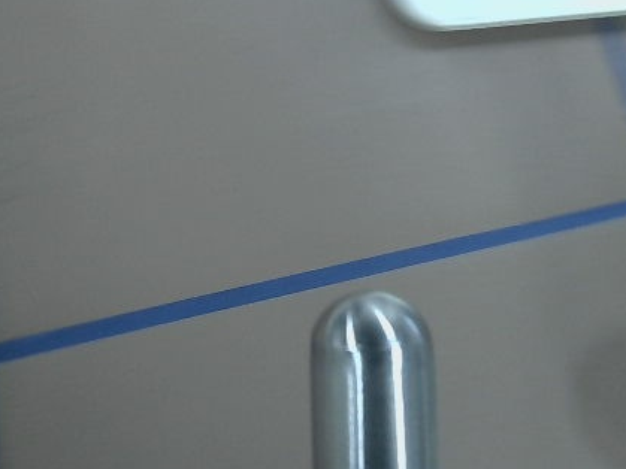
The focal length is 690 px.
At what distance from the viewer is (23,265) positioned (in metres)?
0.380

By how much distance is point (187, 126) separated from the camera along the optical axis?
423mm

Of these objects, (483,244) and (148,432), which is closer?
(148,432)

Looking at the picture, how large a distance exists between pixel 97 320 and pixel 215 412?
80 millimetres

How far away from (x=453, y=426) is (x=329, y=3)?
284 mm

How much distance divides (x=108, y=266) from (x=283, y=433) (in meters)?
0.132

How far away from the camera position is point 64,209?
0.393 meters

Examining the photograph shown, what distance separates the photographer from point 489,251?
17.27 inches

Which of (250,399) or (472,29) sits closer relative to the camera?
(250,399)

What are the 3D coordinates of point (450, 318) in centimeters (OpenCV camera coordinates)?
(8.3, 5.1, 42.1)

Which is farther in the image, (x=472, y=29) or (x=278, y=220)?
(x=472, y=29)

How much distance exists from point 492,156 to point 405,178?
0.215ft

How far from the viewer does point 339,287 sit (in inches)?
16.07

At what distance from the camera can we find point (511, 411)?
40.8 centimetres

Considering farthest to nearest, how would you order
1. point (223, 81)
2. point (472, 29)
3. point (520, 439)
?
point (472, 29), point (223, 81), point (520, 439)

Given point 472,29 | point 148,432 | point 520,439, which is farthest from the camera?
point 472,29

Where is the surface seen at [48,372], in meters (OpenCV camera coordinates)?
(-0.137, 0.071, 0.367)

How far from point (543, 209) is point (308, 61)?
0.183 meters

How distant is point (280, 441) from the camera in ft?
1.239

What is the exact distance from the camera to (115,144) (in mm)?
410

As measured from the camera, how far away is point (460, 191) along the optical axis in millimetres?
448

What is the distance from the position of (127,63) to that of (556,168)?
0.289 m

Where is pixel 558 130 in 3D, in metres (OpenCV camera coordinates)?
(0.171, -0.072, 0.479)
